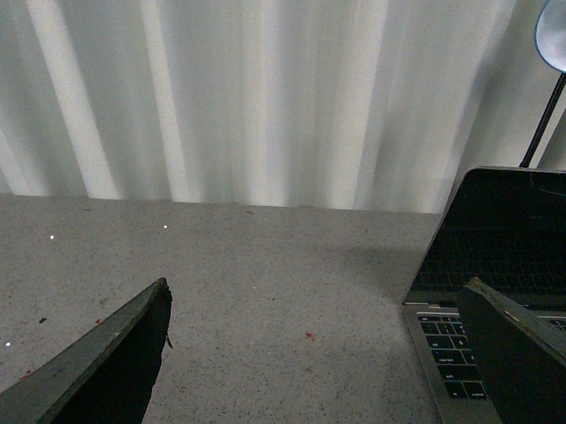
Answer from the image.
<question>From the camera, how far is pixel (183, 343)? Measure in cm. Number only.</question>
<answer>37.9</answer>
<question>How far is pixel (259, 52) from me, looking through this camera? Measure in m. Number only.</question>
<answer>0.497</answer>
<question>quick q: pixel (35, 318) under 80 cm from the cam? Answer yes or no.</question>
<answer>yes</answer>
